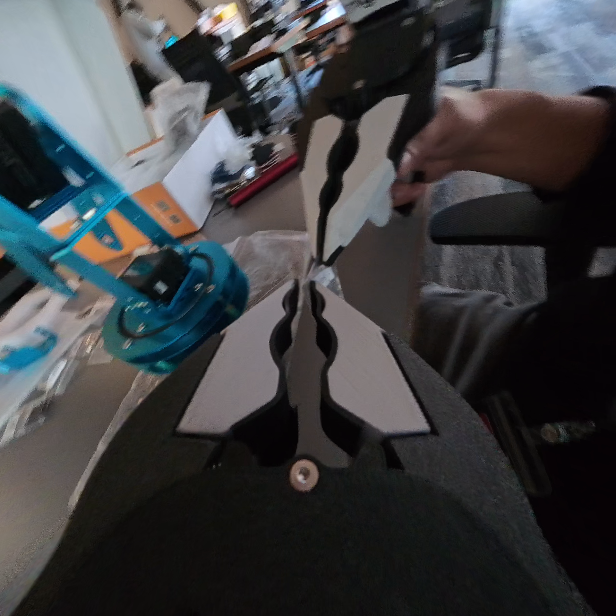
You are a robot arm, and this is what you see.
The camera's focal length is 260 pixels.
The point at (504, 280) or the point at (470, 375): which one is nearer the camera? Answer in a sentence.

Of the point at (504, 280) and the point at (470, 375), nearest the camera position is the point at (470, 375).

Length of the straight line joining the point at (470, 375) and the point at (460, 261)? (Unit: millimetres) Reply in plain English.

Straight-line distance, the point at (470, 375) to the point at (460, 261): 1007 mm.

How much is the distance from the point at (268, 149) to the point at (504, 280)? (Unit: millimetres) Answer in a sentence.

The distance of the point at (268, 149) from the point at (504, 280) is about 1016 mm.

